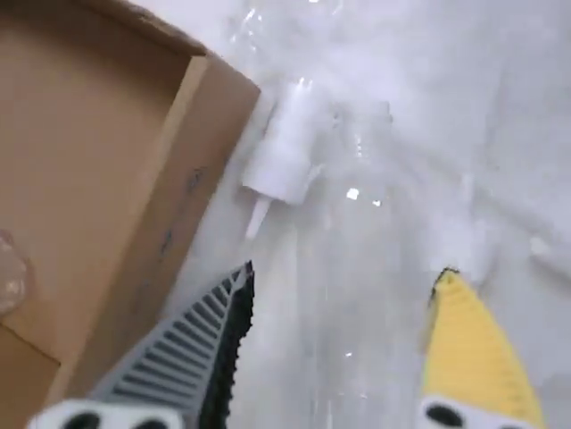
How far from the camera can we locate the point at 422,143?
15.6 cm

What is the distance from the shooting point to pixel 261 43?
171mm

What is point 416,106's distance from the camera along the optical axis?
0.512ft

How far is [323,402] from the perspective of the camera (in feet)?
0.56

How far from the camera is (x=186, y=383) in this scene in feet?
0.28

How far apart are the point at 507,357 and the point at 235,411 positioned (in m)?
0.13

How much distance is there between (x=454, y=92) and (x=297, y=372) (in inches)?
5.09

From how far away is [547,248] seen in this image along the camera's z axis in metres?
0.15

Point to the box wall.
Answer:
[187,214]

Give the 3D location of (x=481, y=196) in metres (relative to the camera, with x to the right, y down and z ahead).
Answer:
(0.074, -0.008, 0.152)

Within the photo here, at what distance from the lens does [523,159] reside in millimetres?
148

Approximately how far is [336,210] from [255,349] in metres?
0.07

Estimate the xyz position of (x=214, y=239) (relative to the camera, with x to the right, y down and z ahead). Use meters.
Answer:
(-0.032, 0.010, 0.181)

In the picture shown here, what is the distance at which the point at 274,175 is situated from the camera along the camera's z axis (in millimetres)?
160

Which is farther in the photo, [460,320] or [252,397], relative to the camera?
[252,397]

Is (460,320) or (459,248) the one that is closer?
(460,320)

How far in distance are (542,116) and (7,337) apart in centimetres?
26.8
